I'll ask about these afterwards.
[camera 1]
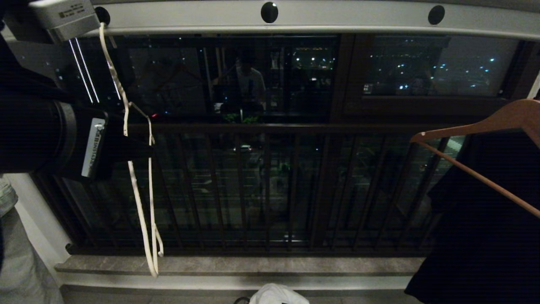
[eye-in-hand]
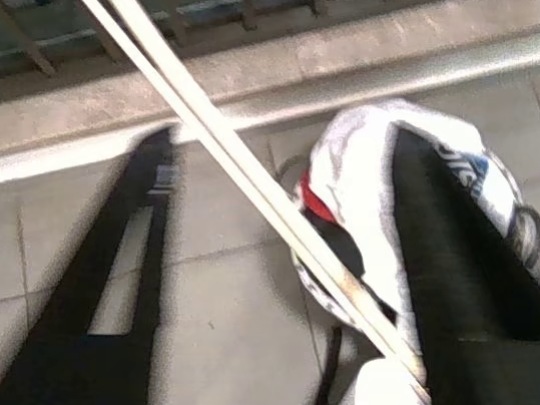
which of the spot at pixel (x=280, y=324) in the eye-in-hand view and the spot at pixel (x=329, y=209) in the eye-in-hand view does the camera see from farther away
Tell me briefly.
The spot at pixel (x=280, y=324) in the eye-in-hand view, by depth.
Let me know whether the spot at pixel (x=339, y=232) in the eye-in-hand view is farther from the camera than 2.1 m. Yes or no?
no
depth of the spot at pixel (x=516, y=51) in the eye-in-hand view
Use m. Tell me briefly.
It's roughly 1.39 m from the lens.
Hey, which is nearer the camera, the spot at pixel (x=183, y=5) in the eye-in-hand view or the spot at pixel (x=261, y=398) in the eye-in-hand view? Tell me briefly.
Should be the spot at pixel (x=183, y=5) in the eye-in-hand view.
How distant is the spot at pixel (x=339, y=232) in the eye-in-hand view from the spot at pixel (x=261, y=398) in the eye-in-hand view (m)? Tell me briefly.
Around 0.47 m.
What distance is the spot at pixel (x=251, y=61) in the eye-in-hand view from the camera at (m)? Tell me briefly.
About 1.24 m.
